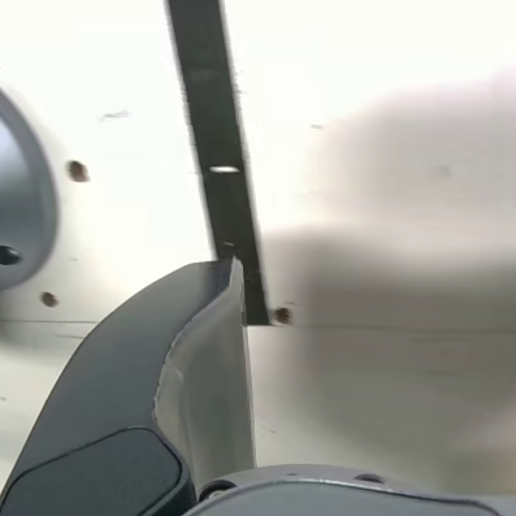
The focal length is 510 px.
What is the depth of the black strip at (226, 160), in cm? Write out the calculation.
Physical size: about 1.7 cm
Edges: (199, 165), (243, 158)
Size in pixels = sqrt((243 - 199)^2 + (165 - 158)^2) = 45 px
Distance = focal length * physical size / size in pixels = 510 * 1.7 / 45 = 19.3 cm
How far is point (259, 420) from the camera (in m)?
0.251
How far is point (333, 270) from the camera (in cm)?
19.9
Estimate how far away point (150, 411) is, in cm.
7.8
